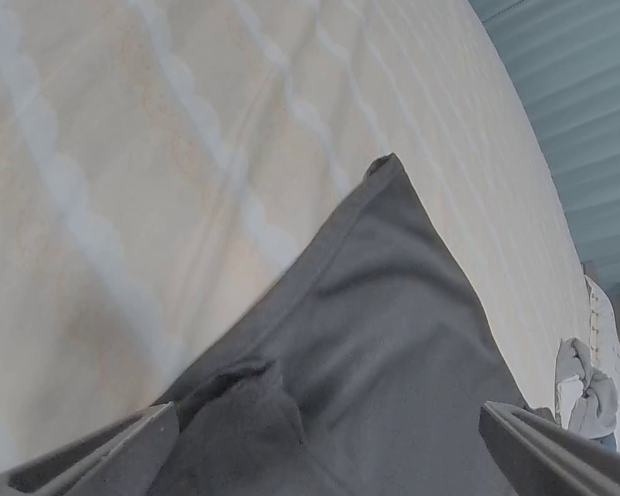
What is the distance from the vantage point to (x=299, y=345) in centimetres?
15.9

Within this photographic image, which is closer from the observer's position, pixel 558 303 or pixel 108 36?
pixel 108 36

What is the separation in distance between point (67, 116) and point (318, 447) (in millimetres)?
189

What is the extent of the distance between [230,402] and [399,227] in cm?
16.7

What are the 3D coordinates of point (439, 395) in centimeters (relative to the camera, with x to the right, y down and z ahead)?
(9.9, 11.4, 22.7)

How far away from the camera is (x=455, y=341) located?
0.26m

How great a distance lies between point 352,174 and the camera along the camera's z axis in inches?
9.07

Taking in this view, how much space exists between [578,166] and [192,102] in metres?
1.66

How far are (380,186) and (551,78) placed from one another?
4.794 ft

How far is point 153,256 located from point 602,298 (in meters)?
1.73

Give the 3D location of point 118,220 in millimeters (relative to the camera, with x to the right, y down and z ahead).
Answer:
(-79, -11, 124)

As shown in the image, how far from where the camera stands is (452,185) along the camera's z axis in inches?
13.60

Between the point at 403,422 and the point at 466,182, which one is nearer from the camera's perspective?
the point at 403,422

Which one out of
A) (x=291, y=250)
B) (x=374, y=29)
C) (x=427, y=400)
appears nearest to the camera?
(x=291, y=250)

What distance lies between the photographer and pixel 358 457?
161mm

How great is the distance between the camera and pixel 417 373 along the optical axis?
21.3 centimetres

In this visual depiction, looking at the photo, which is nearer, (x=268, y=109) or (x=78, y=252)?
(x=78, y=252)

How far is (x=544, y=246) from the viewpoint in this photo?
643 millimetres

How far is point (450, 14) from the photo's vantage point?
61.3 centimetres

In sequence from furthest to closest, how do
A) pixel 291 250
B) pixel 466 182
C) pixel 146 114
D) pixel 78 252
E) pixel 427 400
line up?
pixel 466 182 > pixel 427 400 > pixel 291 250 > pixel 146 114 > pixel 78 252

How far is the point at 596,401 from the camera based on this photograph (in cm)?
46.3

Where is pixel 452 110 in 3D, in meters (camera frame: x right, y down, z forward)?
(0.197, -0.193, 0.412)

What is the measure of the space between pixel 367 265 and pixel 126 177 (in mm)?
144
